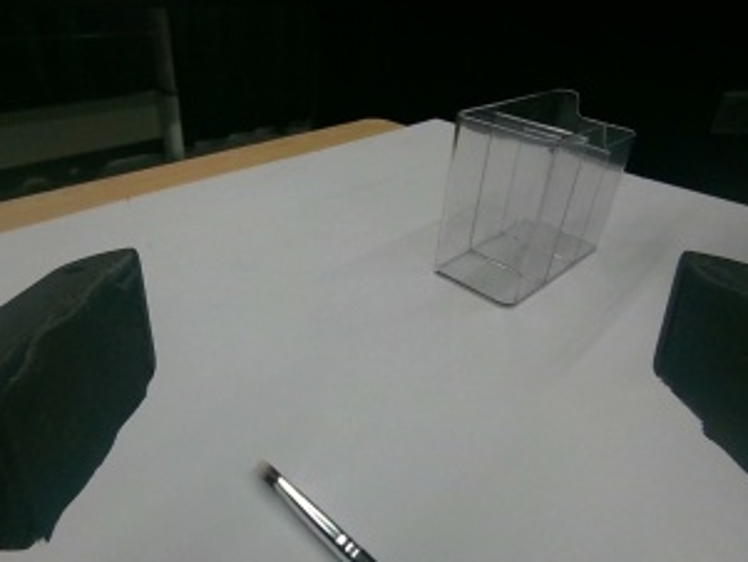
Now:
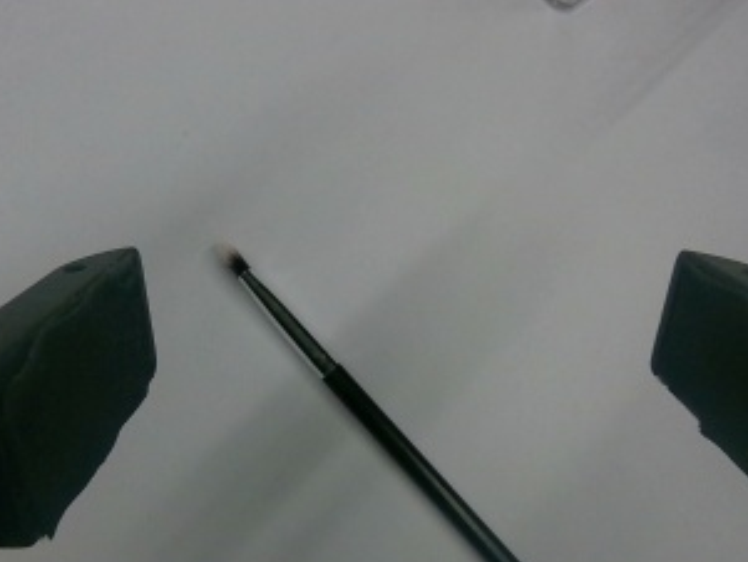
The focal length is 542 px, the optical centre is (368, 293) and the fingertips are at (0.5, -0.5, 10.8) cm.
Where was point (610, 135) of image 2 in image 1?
[567, 376]
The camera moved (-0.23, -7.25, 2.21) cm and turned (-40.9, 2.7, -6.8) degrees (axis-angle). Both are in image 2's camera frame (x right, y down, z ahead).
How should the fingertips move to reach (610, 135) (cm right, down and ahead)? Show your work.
In image 1: (567, 376)
Lens distortion: small
Without the rotation = (567, 376) rotated by (40.9, -2.7, 6.8) degrees = (578, -17)
Parallax in y = -17 - 135 = -152 px
Pixels from centre = -17 - 293 = -310 px
Depth = (focal length * move down - pixels from centre * move ahead) / parallax = (542 * (-7.25) - (-310) * 2.21) / (-152) = (-3929.5 - (-685.1)) / (-152) = -3244.4 / (-152) = 21.3 cm
Right of the camera = (x - centre x) * depth / focal length = (610 - 368) * 21.3 / 542 = 9.5 cm
Down from the camera = (y - centre y) * depth / focal length = (135 - 293) * 21.3 / 542 = -6.2 cm
From the fingertips = (right, down, depth) - fingertips = (9.5, -6.2, 21.3) - (0.5, -0.5, 10.8) = (9.0, -5.7, 10.5) cm
Would closing now pinch that exact spot? no
